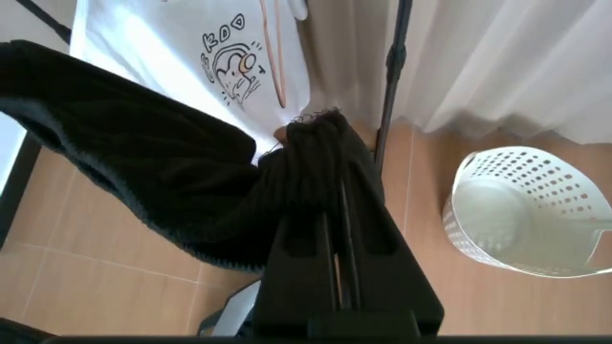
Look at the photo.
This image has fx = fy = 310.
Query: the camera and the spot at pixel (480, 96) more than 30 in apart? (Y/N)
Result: Y.
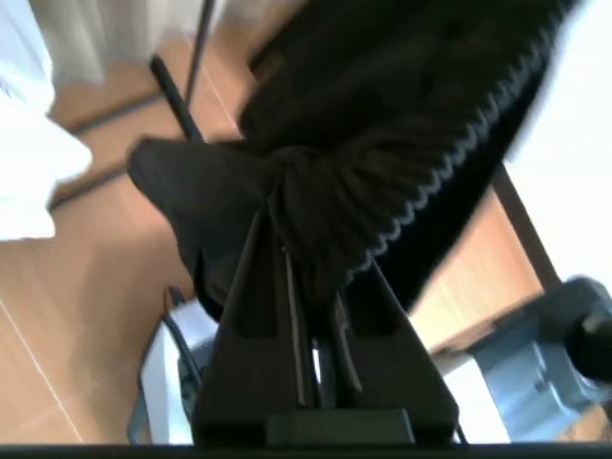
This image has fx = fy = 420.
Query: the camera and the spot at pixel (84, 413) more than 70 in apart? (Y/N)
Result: N.
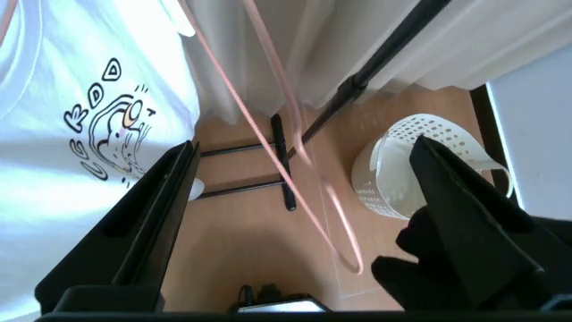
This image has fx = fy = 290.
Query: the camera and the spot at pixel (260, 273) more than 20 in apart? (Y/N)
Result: Y.
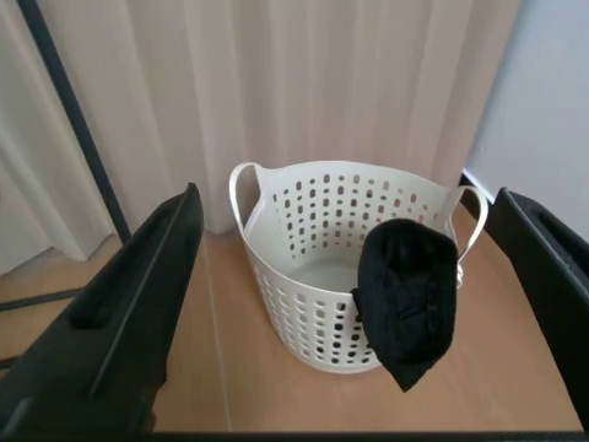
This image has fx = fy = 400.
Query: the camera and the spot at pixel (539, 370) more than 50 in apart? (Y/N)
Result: N.
